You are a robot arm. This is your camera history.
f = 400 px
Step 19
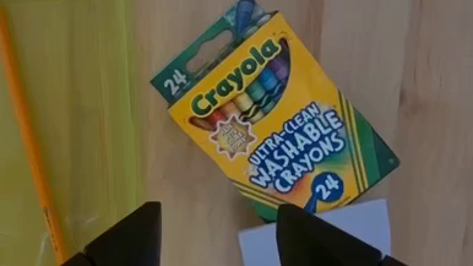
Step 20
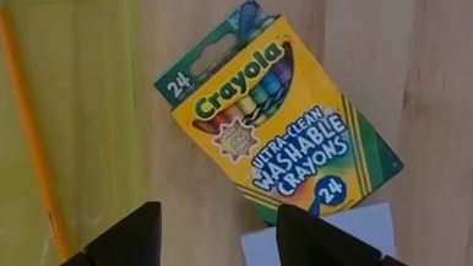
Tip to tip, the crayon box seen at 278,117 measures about 117 mm.
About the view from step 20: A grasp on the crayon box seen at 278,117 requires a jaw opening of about 69 mm.
